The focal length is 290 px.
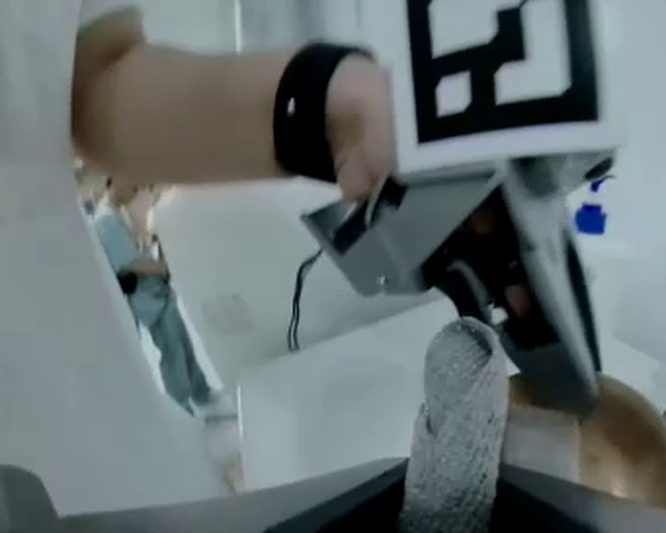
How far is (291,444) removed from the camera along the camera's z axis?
0.270 metres

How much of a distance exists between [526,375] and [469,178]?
0.093m

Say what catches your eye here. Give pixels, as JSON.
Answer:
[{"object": "cloth", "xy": [459, 407]}]

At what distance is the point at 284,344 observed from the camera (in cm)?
44.9

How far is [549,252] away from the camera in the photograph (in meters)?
0.079

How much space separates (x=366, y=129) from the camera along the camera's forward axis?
0.117 meters

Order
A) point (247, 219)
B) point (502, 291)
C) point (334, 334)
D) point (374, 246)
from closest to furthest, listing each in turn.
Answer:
1. point (502, 291)
2. point (374, 246)
3. point (247, 219)
4. point (334, 334)

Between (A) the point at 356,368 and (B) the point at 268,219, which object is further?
(B) the point at 268,219

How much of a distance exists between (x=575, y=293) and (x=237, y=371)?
1.493 ft

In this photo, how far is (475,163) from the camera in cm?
7.0

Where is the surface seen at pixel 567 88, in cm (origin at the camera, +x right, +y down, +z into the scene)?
(4.9, -4.4, 4.9)

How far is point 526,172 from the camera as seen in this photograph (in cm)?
7.1

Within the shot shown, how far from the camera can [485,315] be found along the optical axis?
10.9cm

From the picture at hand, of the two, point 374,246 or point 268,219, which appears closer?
point 374,246

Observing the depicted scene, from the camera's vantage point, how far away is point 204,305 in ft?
1.381

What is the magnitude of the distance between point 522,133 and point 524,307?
6.5 centimetres

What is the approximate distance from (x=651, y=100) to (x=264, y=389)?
0.539m

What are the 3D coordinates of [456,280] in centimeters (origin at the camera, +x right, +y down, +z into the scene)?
(5.0, 0.5, 11.4)
